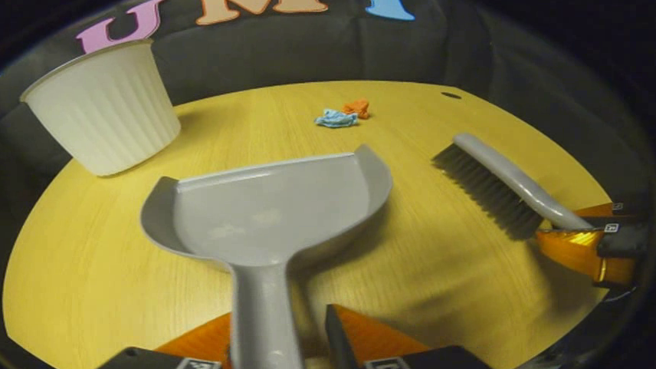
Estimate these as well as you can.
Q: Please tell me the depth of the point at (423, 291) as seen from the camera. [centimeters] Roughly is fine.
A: Roughly 14 cm from the viewpoint.
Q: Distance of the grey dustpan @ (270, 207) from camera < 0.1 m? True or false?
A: false
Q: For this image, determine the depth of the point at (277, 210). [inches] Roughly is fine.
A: Looks like 8 in.
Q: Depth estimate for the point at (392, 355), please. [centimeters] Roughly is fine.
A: I'd estimate 7 cm.
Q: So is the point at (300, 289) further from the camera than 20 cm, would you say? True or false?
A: false
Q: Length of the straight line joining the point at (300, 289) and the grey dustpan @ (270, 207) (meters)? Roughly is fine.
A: About 0.09 m apart.
